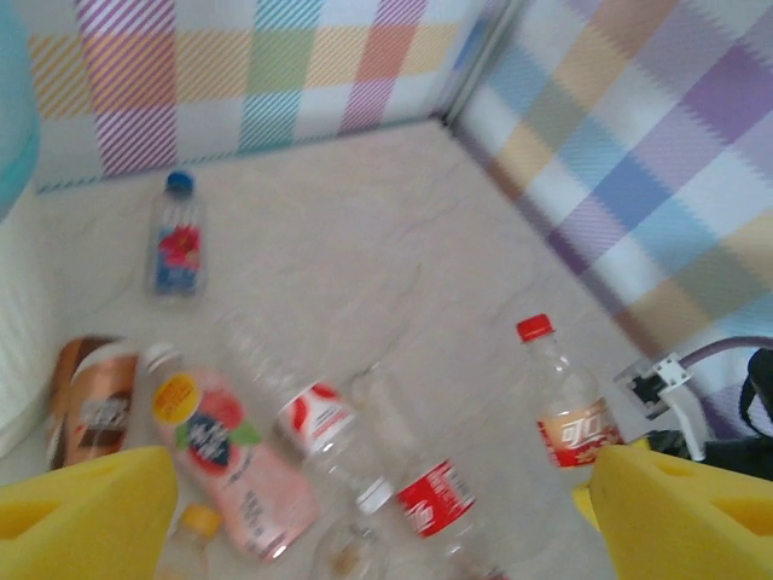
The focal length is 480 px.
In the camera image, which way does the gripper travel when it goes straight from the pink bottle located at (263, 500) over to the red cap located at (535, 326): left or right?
right
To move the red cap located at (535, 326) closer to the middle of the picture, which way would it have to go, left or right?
left
